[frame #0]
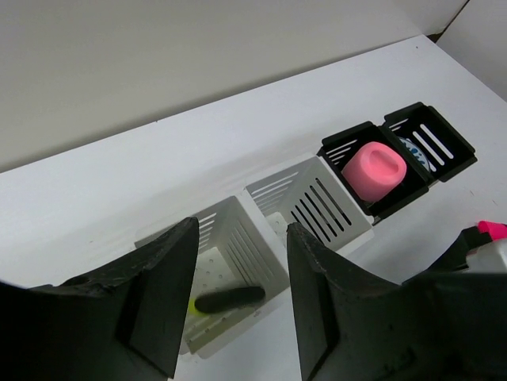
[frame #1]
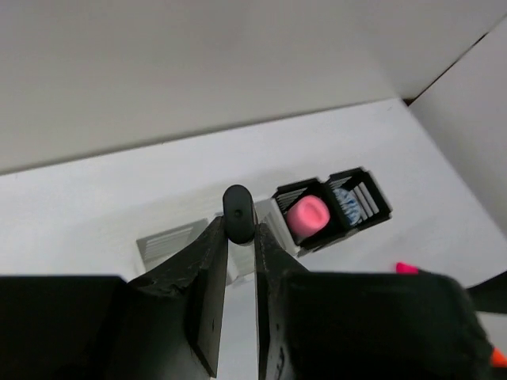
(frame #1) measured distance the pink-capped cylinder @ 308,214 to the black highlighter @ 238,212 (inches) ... 9.5
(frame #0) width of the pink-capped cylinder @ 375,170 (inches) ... 1.7
